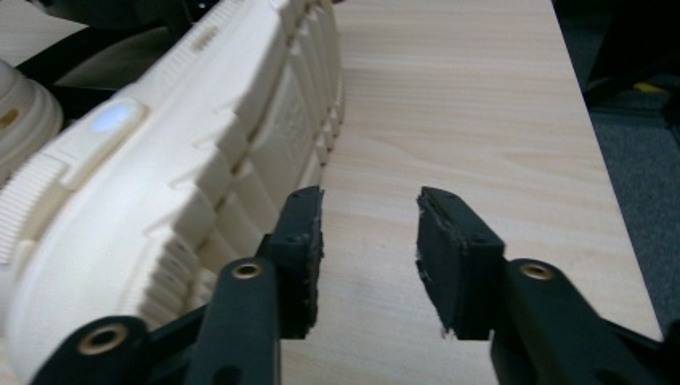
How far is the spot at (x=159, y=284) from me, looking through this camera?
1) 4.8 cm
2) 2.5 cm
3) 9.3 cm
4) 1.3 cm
3) 9.3 cm
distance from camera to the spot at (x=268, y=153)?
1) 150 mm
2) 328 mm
1) 150 mm
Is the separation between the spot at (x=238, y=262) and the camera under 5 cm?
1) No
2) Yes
1) No
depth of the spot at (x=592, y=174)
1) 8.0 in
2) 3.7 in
1) 8.0 in
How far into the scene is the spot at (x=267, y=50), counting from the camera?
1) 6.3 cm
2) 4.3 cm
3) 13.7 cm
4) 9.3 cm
3) 13.7 cm
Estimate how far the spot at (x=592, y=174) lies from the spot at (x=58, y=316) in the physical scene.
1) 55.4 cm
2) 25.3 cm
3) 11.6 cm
2) 25.3 cm
